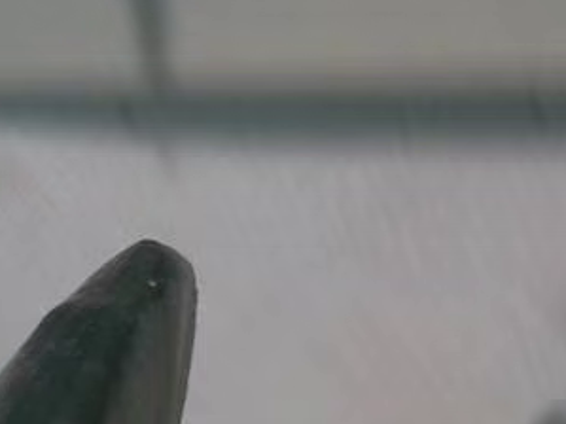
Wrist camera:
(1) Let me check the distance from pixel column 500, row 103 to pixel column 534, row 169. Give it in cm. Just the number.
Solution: 1.3
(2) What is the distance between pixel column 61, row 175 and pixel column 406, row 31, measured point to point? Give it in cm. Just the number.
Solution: 10.3
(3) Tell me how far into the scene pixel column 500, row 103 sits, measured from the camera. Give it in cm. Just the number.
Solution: 12.5
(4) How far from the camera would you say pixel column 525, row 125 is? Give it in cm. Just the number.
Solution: 12.5
